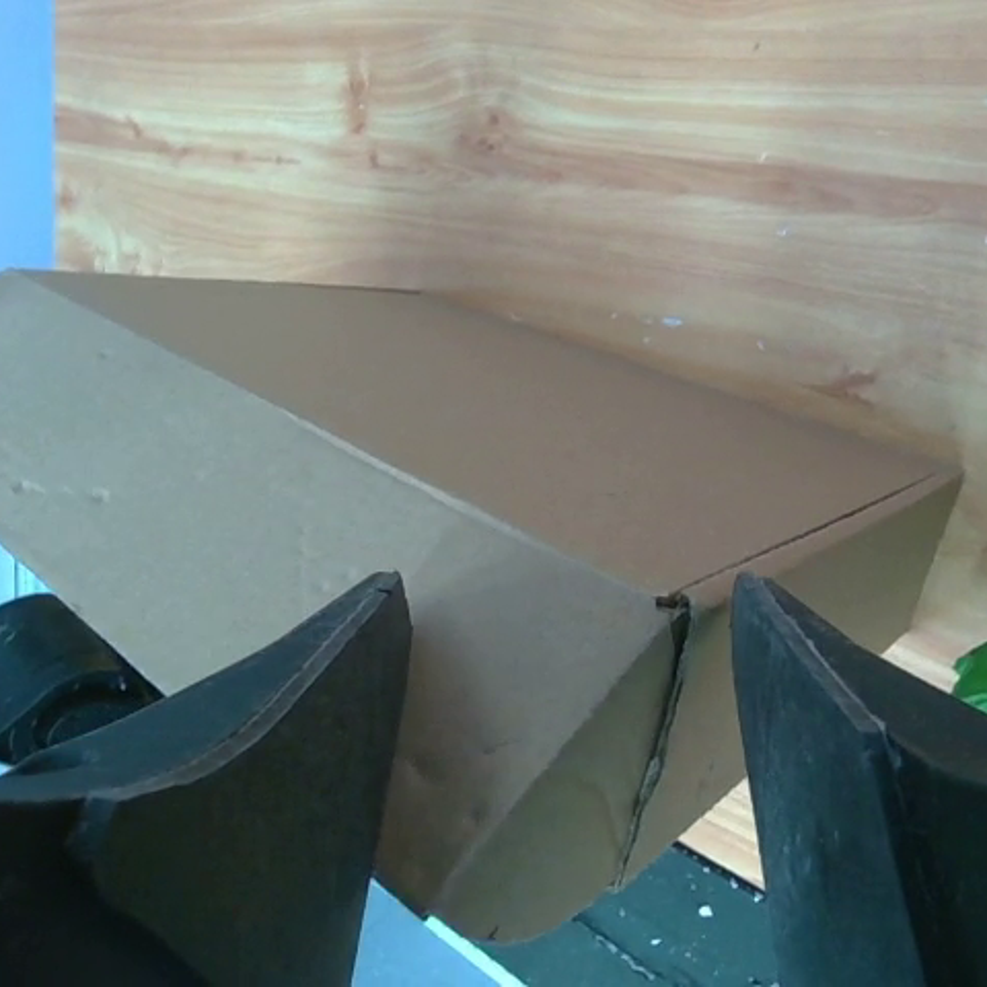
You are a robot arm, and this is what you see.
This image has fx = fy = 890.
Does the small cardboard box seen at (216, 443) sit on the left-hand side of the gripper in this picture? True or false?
True
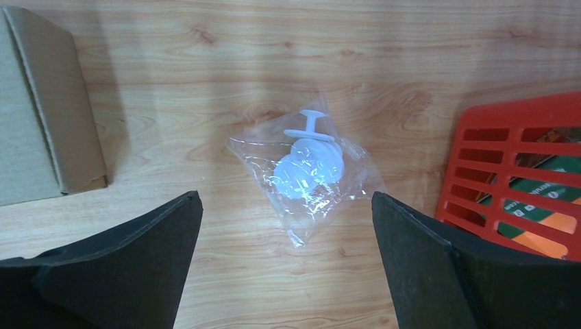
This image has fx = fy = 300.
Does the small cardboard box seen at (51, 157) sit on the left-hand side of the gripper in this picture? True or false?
True
